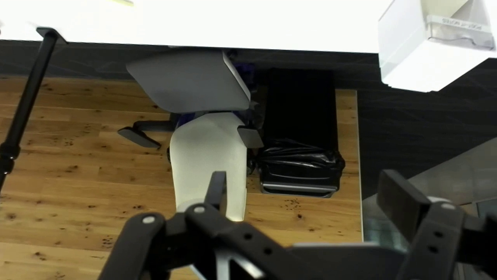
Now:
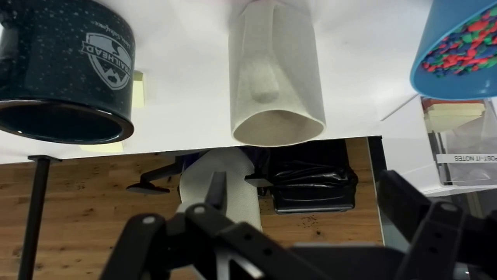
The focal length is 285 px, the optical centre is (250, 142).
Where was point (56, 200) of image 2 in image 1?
[41, 153]
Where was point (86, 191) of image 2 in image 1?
[73, 148]
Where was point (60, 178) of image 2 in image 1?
[50, 132]
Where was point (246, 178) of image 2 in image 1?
[239, 128]
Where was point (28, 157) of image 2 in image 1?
[37, 28]
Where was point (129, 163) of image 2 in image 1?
[122, 127]
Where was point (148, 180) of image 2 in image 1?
[140, 129]
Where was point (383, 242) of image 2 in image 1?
[361, 233]
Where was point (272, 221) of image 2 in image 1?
[256, 199]
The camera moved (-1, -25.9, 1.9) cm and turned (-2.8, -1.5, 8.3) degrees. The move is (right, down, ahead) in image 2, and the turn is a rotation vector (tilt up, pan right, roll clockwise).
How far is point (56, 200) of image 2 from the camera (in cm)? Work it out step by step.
Match in image 1: (41, 153)
Lens distortion: small
Without the rotation = (41, 153) rotated by (2.8, 1.5, -8.3) degrees = (56, 168)
Disparity in y = 168 − 200 = -32 px
Pixels from centre = 168 − 142 = 26 px
Depth = (focal length × move down − pixels from centre × move ahead) ÷ disparity = (285 × (-25.9) − 26 × 1.9) ÷ (-32) = (-7381.5 − 49.4) ÷ (-32) = -7430.9 ÷ (-32) = 232.2 cm
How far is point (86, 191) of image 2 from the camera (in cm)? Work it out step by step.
Match in image 1: (73, 148)
Lens distortion: small
Without the rotation = (73, 148) rotated by (2.8, 1.5, -8.3) degrees = (85, 159)
Disparity in y = 159 − 191 = -32 px
Pixels from centre = 159 − 142 = 17 px
Depth = (focal length × move down − pixels from centre × move ahead) ÷ disparity = (285 × (-25.9) − 17 × 1.9) ÷ (-32) = (-7381.5 − 32.3) ÷ (-32) = -7413.8 ÷ (-32) = 231.7 cm
